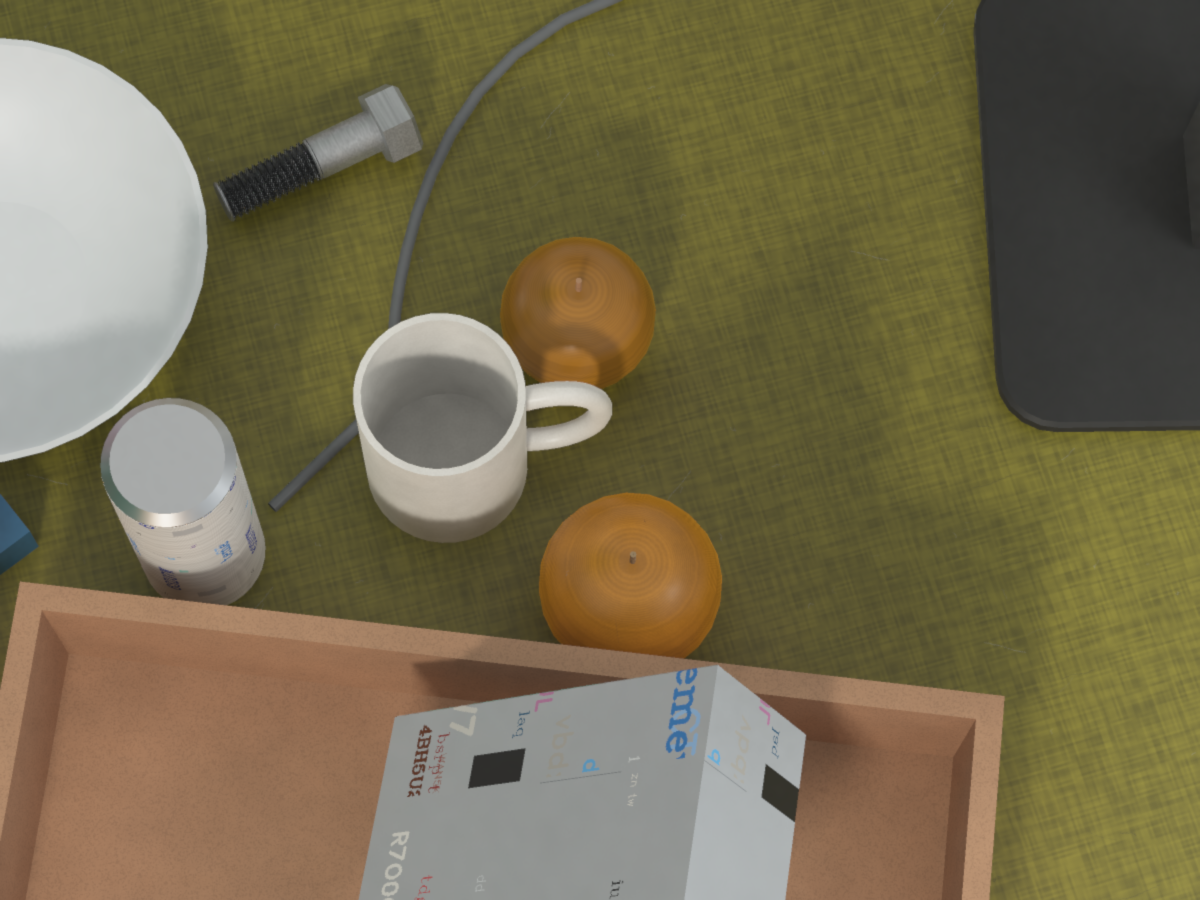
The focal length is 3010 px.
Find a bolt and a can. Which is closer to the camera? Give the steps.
Bolt: at (327, 152), depth ≈ 133.3 cm
Can: at (184, 501), depth ≈ 116.8 cm
Comparison: 116.8 < 133.3
Answer: can
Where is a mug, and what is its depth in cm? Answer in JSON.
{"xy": [454, 419], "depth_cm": 131.7}
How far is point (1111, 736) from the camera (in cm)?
128.2
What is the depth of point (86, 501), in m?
1.307
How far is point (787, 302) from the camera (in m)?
1.341
